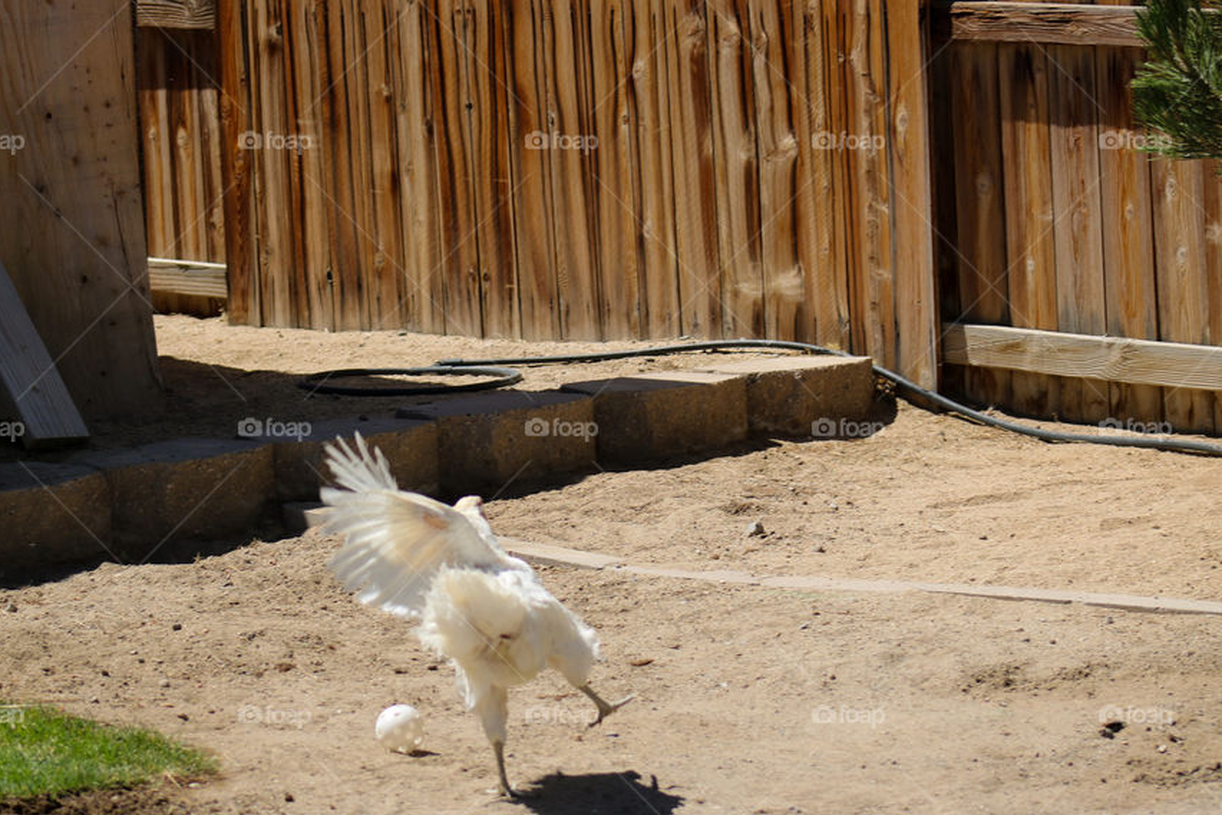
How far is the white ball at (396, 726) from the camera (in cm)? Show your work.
Opposite edges: (399, 704), (399, 753)
True size ≈ 13.7 cm
Apparent size = 753 − 704 = 49 px
Focal length ≈ 3240 px
Distance from the camera = focal length × true size / apparent size = 3240 × 13.7 / 49 = 905.9 cm
